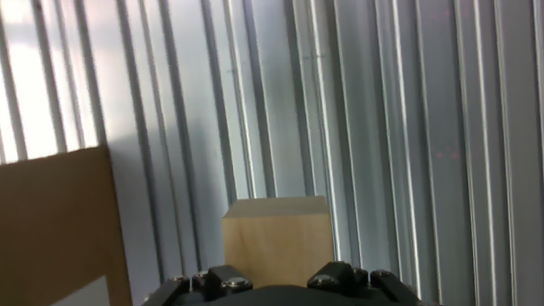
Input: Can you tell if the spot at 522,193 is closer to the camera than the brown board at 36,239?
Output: nope
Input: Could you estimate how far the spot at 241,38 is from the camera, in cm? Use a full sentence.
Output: Along the camera's viewing axis, the spot at 241,38 is 44.3 cm out.
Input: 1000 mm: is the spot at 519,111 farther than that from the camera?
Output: nope
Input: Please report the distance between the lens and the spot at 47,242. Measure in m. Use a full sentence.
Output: Along the camera's viewing axis, the spot at 47,242 is 0.390 m out.
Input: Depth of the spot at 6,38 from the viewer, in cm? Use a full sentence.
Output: The depth of the spot at 6,38 is 44.3 cm.
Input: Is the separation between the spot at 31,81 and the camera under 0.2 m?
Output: nope
